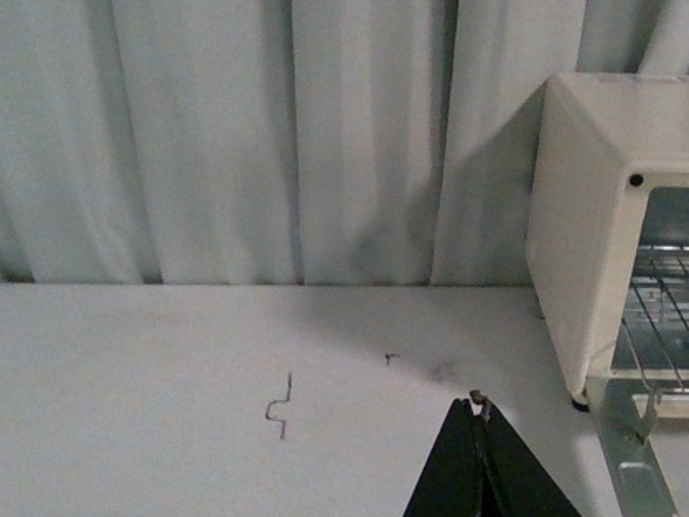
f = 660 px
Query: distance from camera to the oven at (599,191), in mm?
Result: 386 millimetres.
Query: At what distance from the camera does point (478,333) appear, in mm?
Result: 556 millimetres.
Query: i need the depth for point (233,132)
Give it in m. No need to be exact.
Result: 0.55 metres.
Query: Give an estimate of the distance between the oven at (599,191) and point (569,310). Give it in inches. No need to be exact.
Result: 4 inches.
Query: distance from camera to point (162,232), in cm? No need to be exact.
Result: 60 centimetres.
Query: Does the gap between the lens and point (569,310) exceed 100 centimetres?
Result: No.
